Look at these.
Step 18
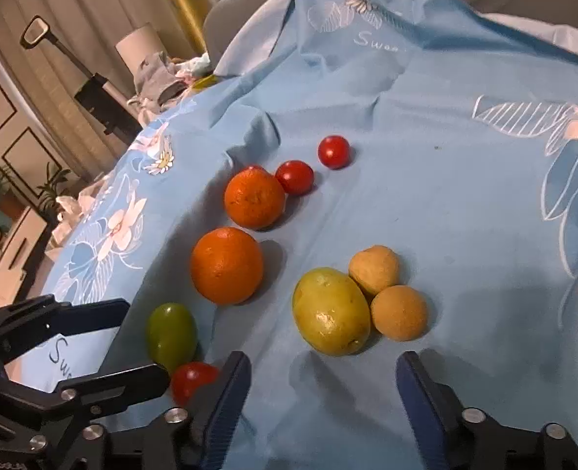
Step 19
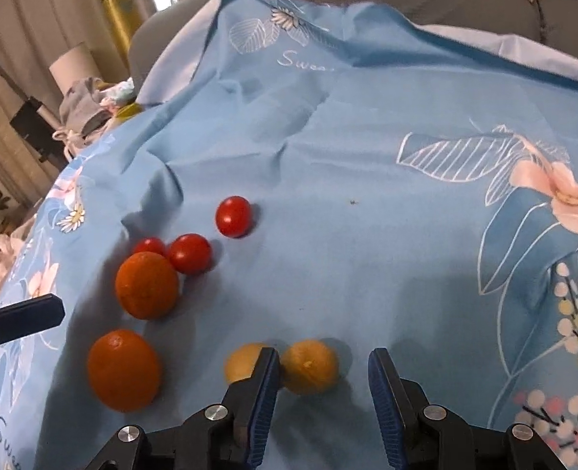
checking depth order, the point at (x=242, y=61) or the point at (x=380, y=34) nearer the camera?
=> The point at (x=380, y=34) is closest.
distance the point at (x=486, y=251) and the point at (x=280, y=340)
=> 12.8 cm or so.
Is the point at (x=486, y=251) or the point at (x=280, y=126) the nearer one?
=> I'd say the point at (x=486, y=251).
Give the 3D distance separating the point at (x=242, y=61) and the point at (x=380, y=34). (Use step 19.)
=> 20.2 cm
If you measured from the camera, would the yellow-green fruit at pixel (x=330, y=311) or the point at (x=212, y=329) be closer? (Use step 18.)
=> The yellow-green fruit at pixel (x=330, y=311) is closer to the camera.
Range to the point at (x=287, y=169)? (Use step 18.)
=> The camera is 21.9 cm from the point at (x=287, y=169).
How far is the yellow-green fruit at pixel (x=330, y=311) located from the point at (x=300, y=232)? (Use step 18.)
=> About 8.6 cm, straight-line.
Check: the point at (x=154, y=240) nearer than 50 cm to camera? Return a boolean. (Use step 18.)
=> True
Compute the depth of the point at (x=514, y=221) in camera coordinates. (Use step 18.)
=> About 14.5 cm.
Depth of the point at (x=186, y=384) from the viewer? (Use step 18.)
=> Around 12.9 cm.
